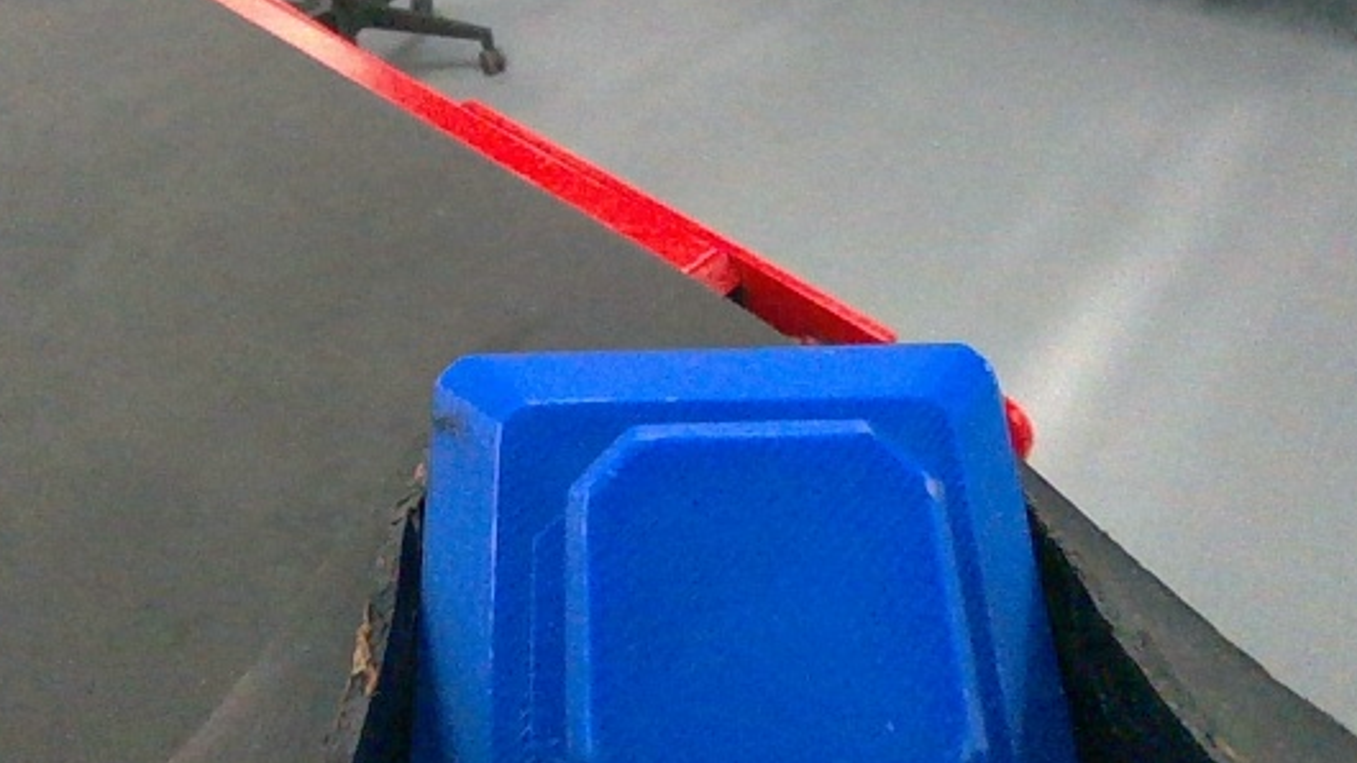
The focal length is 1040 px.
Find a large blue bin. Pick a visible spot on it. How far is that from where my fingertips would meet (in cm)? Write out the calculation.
Where the fingertips would meet: pixel (689, 472), depth ≈ 10.0 cm
Large blue bin: pixel (733, 582), depth ≈ 7.1 cm
Forward = object depth − fingertip depth = 7.1 − 10.0 = -2.9 cm
Right of the fingertips ≈ 0.1 cm
Down from the fingertips ≈ 0.1 cm
Straight-line distance = √(forward² + right² + down²) = √((-2.9)² + 0.1² + 0.1²) = 2.9 cm
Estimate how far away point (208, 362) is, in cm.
50.8
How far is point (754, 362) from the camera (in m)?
0.082
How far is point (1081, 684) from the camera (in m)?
0.076
